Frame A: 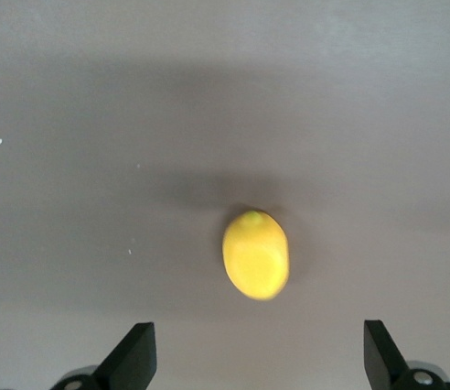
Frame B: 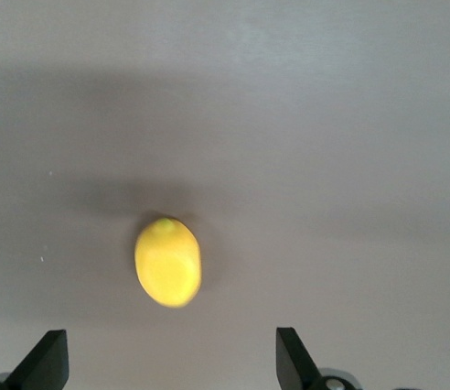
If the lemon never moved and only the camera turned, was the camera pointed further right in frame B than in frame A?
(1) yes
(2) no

(1)

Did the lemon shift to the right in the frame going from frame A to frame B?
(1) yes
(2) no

(2)

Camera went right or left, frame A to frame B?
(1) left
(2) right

(2)

